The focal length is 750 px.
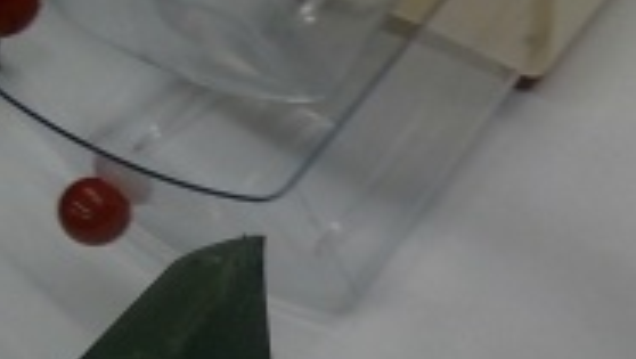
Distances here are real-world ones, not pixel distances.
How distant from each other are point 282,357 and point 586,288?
83 mm

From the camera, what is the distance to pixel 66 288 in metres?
0.22

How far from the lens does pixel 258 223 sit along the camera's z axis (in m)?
0.23

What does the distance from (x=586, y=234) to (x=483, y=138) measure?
0.162ft

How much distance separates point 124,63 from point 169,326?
0.23 metres

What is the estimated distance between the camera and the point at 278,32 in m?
0.29

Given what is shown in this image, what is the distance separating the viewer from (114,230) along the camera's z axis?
0.19m

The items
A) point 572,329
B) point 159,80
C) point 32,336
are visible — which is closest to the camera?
point 572,329

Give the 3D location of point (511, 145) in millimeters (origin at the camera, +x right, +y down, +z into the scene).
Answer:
(62, -11, 232)

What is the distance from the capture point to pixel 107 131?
26.7cm

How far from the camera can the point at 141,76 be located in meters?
0.28

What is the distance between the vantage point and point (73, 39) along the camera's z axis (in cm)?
30.6

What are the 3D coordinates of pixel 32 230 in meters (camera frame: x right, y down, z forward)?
(-0.084, 0.016, 0.241)

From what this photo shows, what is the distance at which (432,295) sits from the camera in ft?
0.65

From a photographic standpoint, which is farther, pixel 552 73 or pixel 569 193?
pixel 552 73

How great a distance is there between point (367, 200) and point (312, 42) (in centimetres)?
8.3

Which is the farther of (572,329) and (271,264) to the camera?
(271,264)
